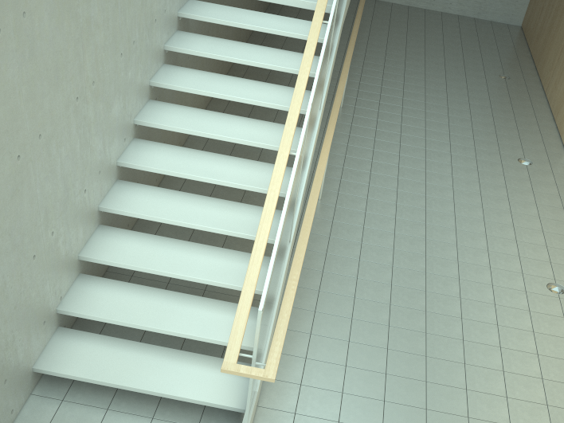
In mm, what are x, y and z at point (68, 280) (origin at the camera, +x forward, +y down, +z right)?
(5119, 496, -1590)

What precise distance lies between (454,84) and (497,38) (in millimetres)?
3058

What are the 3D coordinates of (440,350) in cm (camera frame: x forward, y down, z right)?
(560, 112, 133)

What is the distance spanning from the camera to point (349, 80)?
11.0 m

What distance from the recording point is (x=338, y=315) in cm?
585

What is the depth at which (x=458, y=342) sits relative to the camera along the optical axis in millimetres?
5737

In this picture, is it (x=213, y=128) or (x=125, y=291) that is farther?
(x=213, y=128)

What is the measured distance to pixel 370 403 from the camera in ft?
16.1

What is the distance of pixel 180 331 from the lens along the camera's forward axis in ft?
16.0

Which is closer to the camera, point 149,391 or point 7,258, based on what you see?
point 7,258

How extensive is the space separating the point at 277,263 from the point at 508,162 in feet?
18.2

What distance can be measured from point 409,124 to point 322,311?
4592mm

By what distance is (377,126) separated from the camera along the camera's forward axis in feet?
31.6

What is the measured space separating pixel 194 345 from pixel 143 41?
2.66m

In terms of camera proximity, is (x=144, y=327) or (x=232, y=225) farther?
(x=232, y=225)

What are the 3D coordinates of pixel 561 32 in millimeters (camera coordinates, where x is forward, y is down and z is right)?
(11719, -2556, 4232)

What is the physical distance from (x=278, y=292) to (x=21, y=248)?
1835 mm

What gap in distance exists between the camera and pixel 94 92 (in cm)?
533

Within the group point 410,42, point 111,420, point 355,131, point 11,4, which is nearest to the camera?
point 11,4

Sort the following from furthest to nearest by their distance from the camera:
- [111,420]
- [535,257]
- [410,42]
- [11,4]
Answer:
[410,42]
[535,257]
[111,420]
[11,4]

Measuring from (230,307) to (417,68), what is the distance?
25.3 ft

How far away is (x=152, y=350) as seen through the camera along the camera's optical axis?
16.1 ft

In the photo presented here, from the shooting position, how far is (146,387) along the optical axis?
14.9ft
